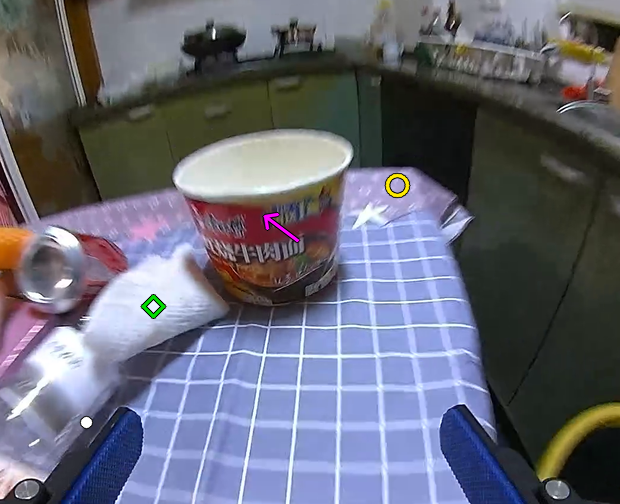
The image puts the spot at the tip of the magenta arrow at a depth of 21 cm.
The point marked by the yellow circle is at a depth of 39 cm.
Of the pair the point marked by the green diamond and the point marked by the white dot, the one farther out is the point marked by the green diamond.
